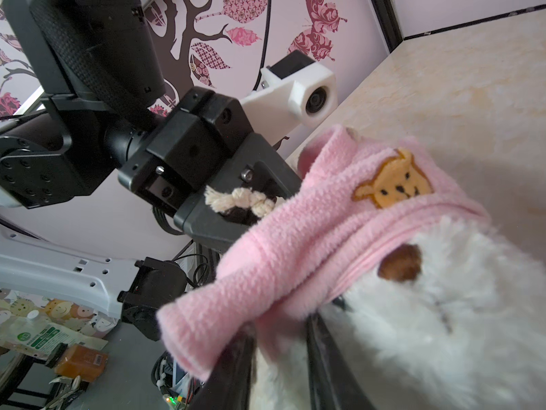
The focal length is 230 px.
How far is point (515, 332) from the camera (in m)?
0.063
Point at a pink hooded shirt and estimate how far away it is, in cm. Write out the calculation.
Pixel: (300, 257)
Edges: (161, 328), (432, 160)
Apparent size = sqrt((432 - 161)^2 + (328 - 160)^2) = 319 px
True size: about 11.6 cm
Depth = focal length * true size / apparent size = 230 * 11.6 / 319 = 8.4 cm
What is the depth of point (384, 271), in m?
0.075
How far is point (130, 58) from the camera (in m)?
0.134
